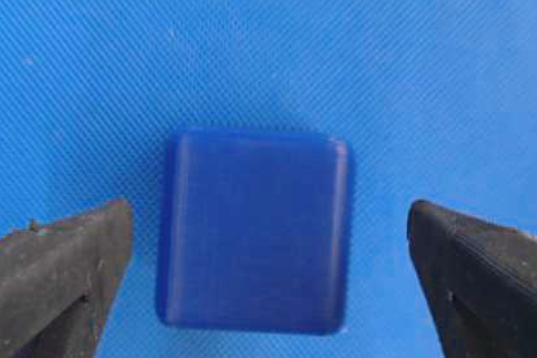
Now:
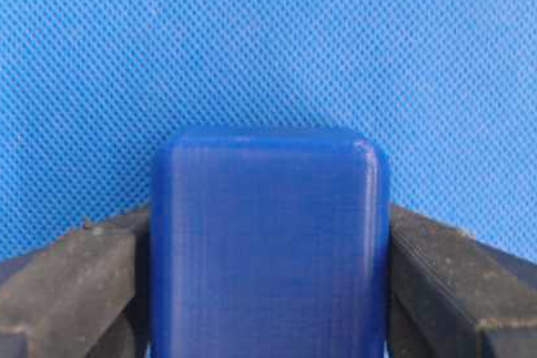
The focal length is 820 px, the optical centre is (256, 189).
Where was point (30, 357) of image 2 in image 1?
on the gripper
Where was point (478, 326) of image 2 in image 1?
on the gripper
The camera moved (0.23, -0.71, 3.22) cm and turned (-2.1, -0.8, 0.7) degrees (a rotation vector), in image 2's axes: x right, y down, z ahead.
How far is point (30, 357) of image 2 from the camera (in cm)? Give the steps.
Same point in image 1: it moves with the camera, so can't triangulate
Estimated depth ≈ 9.3 cm
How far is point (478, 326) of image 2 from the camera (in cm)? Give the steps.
Same point in image 1: it moves with the camera, so can't triangulate
Estimated depth ≈ 9.5 cm
